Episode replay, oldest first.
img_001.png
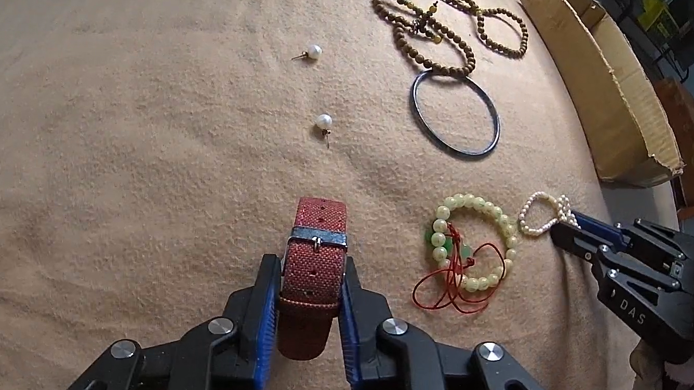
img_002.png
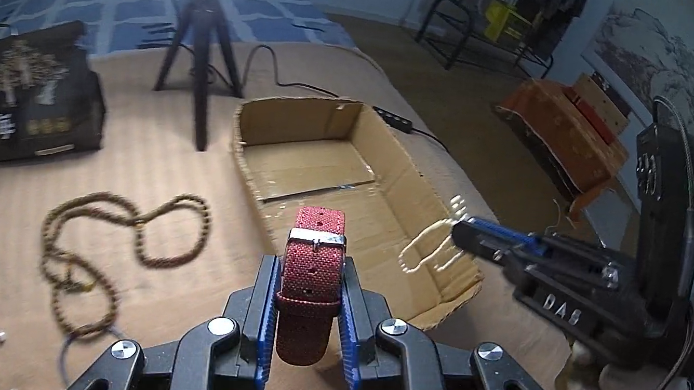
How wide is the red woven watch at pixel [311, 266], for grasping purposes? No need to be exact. My estimate is 2 centimeters.
